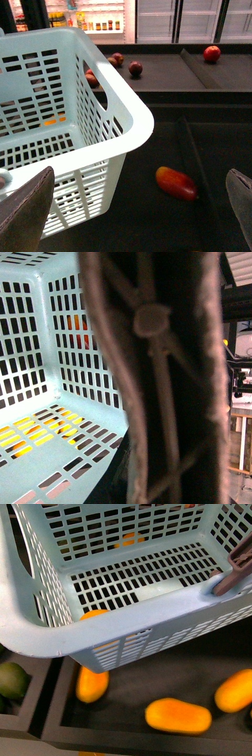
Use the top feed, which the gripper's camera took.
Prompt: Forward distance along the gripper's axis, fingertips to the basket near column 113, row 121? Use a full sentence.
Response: Counting only the direction the gripper points, the basket near column 113, row 121 is ahead of the jaw tips by 13 centimeters.

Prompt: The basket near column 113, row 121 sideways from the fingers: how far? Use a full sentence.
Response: To line the gripper up with the basket near column 113, row 121, it needs to move 2 centimeters left.

